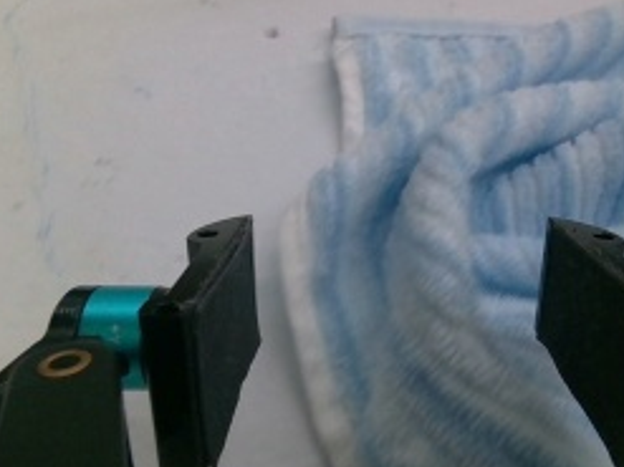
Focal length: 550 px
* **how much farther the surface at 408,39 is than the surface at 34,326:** 9 cm.
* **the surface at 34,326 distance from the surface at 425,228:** 10 cm.
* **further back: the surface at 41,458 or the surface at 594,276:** The surface at 594,276.
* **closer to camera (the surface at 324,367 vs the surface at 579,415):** The surface at 579,415.
